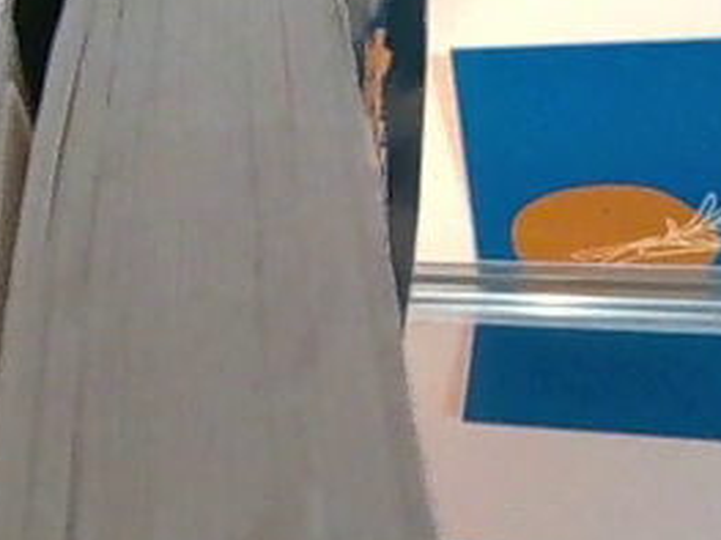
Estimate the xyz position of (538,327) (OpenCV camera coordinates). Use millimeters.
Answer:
(152, 52, 964)

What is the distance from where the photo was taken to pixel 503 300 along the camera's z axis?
0.96m

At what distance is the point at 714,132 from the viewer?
0.80 metres

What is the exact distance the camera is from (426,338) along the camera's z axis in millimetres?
976

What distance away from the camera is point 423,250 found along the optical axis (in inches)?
37.93

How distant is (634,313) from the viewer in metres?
0.94

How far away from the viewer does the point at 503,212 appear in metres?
0.90

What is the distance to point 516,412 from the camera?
921 mm

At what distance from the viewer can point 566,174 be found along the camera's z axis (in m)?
0.85

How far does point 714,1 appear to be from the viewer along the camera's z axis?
70.3 cm

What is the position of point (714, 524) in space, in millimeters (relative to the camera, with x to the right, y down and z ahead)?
(268, 196, 845)

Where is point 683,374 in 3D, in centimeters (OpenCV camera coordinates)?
(26.3, 8.8, 92.1)
